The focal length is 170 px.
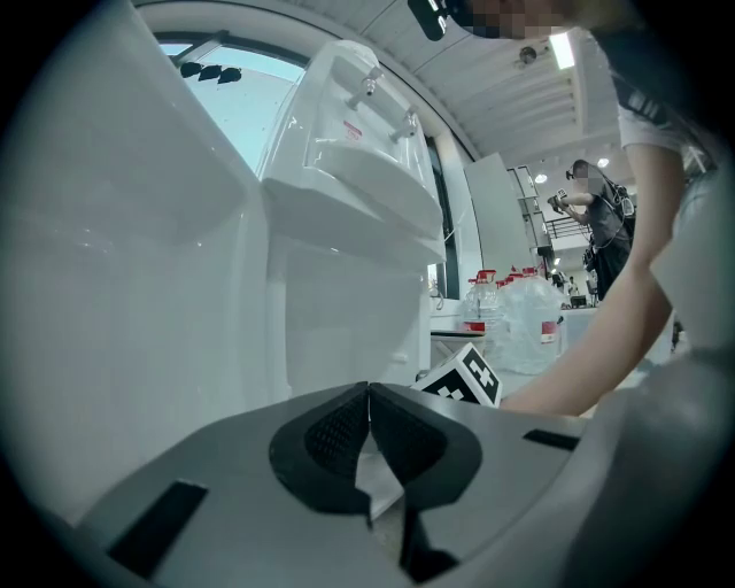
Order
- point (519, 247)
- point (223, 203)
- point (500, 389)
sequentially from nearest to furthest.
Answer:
1. point (223, 203)
2. point (500, 389)
3. point (519, 247)

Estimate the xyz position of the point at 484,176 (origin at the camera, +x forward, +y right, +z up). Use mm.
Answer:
(1363, 1206, 1208)

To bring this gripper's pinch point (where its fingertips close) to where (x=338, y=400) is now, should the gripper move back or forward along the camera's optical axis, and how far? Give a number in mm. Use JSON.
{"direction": "back", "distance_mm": 27}

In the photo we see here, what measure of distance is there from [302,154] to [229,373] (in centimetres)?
17.2

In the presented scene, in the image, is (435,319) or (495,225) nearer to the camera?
(435,319)

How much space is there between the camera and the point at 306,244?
16.1 centimetres

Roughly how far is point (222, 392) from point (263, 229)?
115mm

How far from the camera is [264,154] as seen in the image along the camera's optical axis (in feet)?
0.346

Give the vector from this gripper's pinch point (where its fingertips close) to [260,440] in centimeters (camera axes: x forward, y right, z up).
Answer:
(-6.4, -4.6, 0.0)

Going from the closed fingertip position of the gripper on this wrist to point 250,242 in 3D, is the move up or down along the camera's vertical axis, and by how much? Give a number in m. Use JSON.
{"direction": "up", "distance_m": 0.087}

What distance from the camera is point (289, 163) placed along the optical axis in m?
0.109

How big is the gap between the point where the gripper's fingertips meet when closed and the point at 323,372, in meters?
0.214

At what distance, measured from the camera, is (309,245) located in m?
0.163

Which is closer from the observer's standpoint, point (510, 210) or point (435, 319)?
point (435, 319)

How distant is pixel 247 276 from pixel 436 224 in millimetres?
248

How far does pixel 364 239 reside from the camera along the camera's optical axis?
0.188 metres

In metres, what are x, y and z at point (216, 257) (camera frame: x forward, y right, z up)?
(0.085, -0.090, 0.022)

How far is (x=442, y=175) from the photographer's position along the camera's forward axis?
175.5 cm

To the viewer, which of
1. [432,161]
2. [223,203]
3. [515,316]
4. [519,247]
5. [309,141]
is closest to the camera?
[223,203]

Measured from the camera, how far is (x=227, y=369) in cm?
8.7

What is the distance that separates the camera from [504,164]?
1.208m

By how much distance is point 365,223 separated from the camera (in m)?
0.167

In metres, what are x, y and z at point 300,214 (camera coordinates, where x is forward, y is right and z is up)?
(0.135, -0.056, 0.069)

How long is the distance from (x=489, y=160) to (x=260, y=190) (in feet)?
7.295

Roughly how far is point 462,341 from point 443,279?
4.153 feet

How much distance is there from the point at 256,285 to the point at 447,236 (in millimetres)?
1878

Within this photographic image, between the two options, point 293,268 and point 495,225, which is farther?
point 495,225
